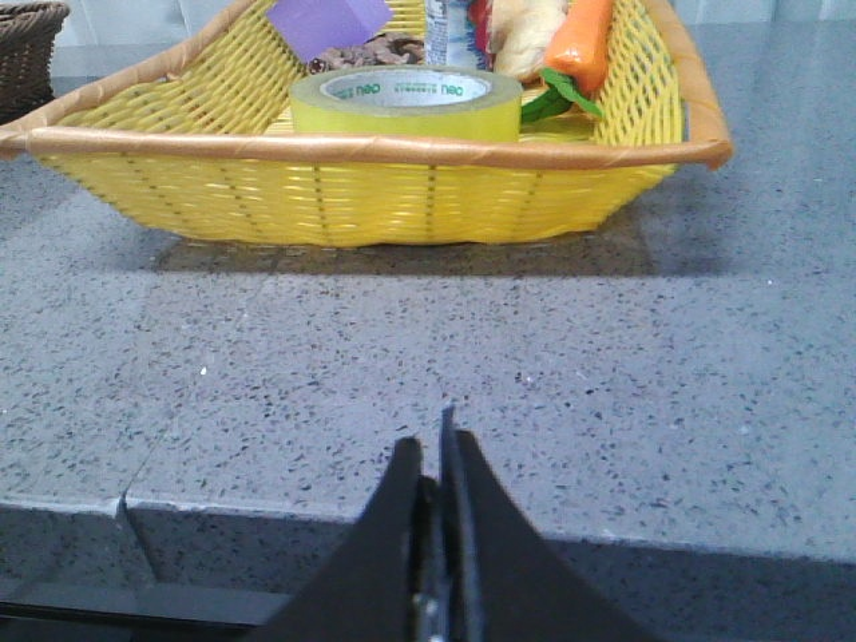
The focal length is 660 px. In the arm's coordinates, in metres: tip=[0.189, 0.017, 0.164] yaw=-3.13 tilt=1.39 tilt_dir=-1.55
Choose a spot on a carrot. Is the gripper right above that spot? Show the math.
Carrot: at (582, 40)
Where the gripper would land: below the picture
Error right in the picture ≈ 0.096 m
Error up in the picture ≈ 0.358 m
Picture right, in the arm's axes = (cos(yaw), sin(yaw)) = (cos(-3.13), sin(-3.13)) = (-1.000, -0.012)
Picture up, in the arm's axes = (-sin(yaw), cos(yaw)) = (0.012, -1.000)
Move = error right × picture right + error up × picture up = 0.096 × (-1.000, -0.012) + 0.358 × (0.012, -1.000) = (-0.092, -0.359) m
Goal = tip + move = (0.189, 0.017) + (-0.092, -0.359) = (0.097, -0.342) m
Distance to move = √((-0.092)² + (-0.359)²) = 0.371 m
Lined up (within 0.02 m)? 0.371 ≥ 0.02, so no
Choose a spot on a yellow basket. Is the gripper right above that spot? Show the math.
Yellow basket: at (376, 187)
Where the gripper would land: below the picture
Error right in the picture ≈ -0.023 m
Error up in the picture ≈ 0.172 m
Picture right, in the arm's axes = (cos(yaw), sin(yaw)) = (cos(-3.13), sin(-3.13)) = (-1.000, -0.012)
Picture up, in the arm's axes = (-sin(yaw), cos(yaw)) = (0.012, -1.000)
Move = error right × picture right + error up × picture up = -0.023 × (-1.000, -0.012) + 0.172 × (0.012, -1.000) = (0.025, -0.172) m
Goal = tip + move = (0.189, 0.017) + (0.025, -0.172) = (0.214, -0.155) m
Distance to move = √(0.025² + (-0.172)²) = 0.174 m
Lined up (within 0.02 m)? 0.174 ≥ 0.02, so no
